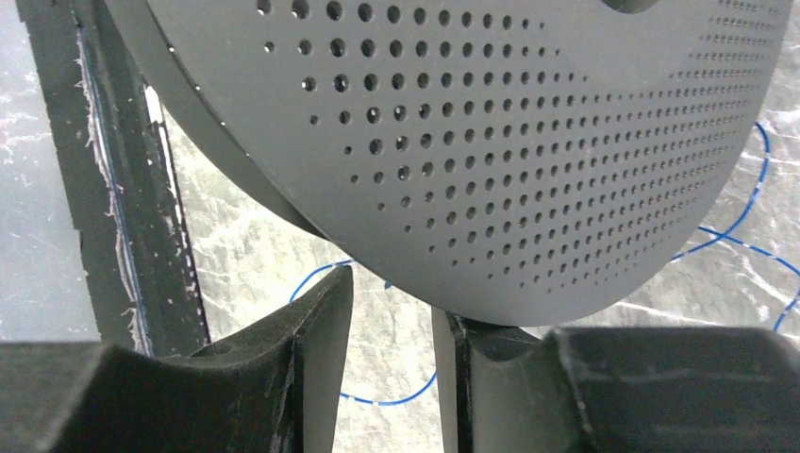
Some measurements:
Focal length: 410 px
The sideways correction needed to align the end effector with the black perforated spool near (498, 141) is 2 centimeters right.
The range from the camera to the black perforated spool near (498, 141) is 7 centimeters.
